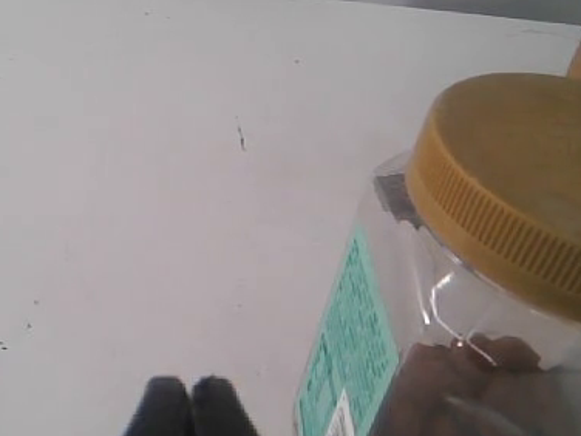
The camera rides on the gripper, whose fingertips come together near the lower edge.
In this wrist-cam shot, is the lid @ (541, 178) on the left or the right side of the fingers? right
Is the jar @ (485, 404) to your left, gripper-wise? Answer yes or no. No.
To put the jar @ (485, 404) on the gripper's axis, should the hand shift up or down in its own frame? down
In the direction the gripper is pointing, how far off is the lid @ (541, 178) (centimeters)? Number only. 7.3
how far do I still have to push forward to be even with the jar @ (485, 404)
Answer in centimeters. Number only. 6.0
